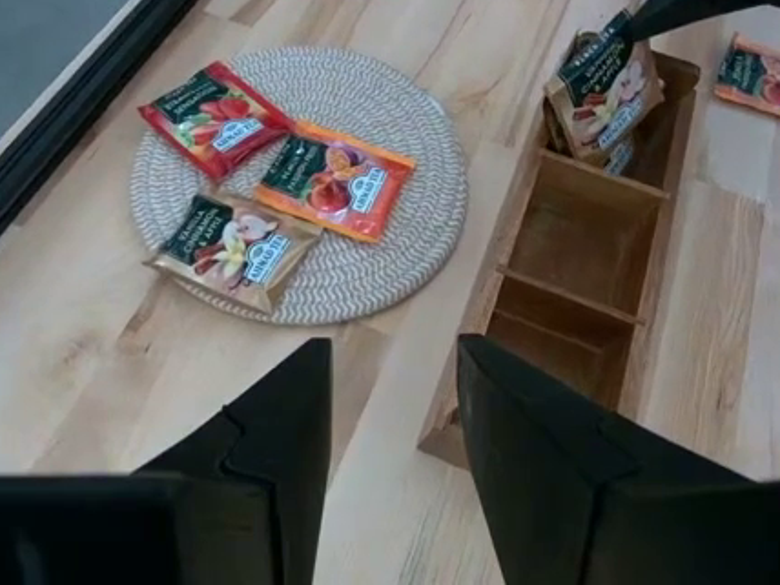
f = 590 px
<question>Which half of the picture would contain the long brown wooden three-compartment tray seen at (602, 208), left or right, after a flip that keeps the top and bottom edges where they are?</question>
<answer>Left.</answer>
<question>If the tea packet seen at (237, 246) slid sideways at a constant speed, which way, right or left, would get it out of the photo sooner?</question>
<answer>Left.</answer>
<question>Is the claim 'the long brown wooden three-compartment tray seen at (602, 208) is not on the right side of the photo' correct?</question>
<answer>No.</answer>
